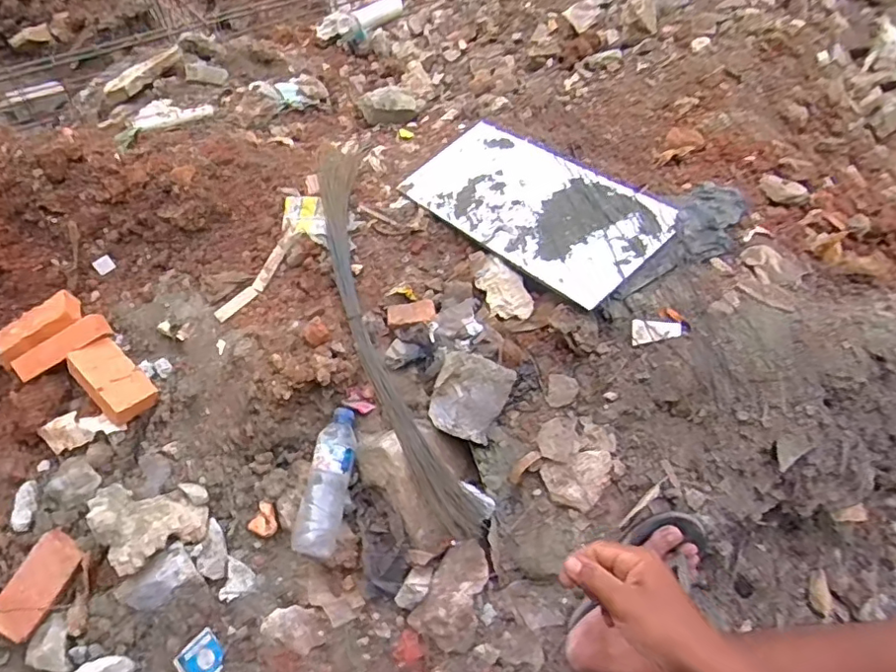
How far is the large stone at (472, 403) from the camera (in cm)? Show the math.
Opposite edges: (485, 357), (451, 436)
Physical size ≈ 13.5 cm
Size in pixels = √((485 - 451)² + (436 - 357)²) = 86 px
Focal length ≈ 560 px
Distance from the camera = focal length × physical size / size in pixels = 560 × 13.5 / 86 = 87.9 cm
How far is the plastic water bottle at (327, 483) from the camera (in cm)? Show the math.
Opposite edges: (349, 408), (309, 558)
Physical size ≈ 23.3 cm
Size in pixels = √((349 - 309)² + (558 - 408)²) = 155 px
Distance from the camera = focal length × physical size / size in pixels = 560 × 23.3 / 155 = 84.2 cm
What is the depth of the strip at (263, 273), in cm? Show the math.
Opposite edges: (295, 232), (219, 323)
Physical size ≈ 21.9 cm
Size in pixels = √((295 - 219)² + (323 - 232)²) = 119 px
Distance from the camera = focal length × physical size / size in pixels = 560 × 21.9 / 119 = 103.1 cm
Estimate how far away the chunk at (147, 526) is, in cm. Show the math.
Opposite edges: (85, 516), (209, 516)
Physical size ≈ 18.6 cm
Size in pixels = 209 - 85 = 124 px
Distance from the camera = focal length × physical size / size in pixels = 560 × 18.6 / 124 = 84.0 cm
